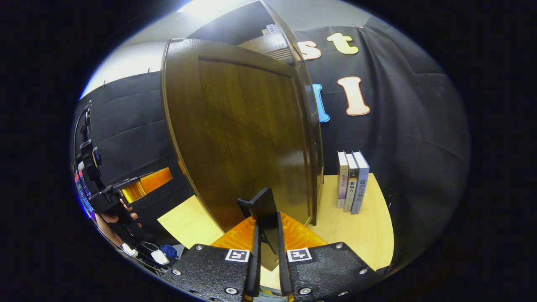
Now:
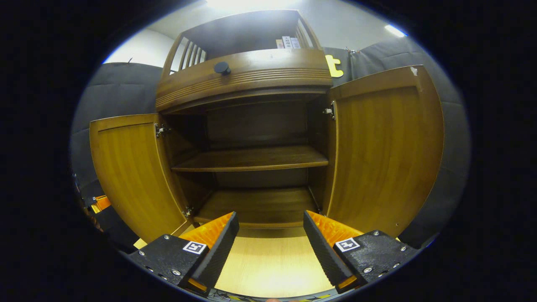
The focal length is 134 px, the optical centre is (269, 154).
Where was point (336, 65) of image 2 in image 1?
[348, 42]
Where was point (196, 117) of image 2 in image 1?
hidden
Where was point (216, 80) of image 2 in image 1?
hidden
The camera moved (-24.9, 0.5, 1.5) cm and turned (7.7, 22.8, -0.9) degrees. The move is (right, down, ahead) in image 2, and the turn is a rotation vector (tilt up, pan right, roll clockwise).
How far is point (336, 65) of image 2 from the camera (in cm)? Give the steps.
Same point in image 1: (348, 42)
Lens distortion: too large to triangulate
Estimated depth ≈ 82.7 cm
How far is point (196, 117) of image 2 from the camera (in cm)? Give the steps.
Same point in image 1: hidden, so can't triangulate
Estimated depth ≈ 60.6 cm
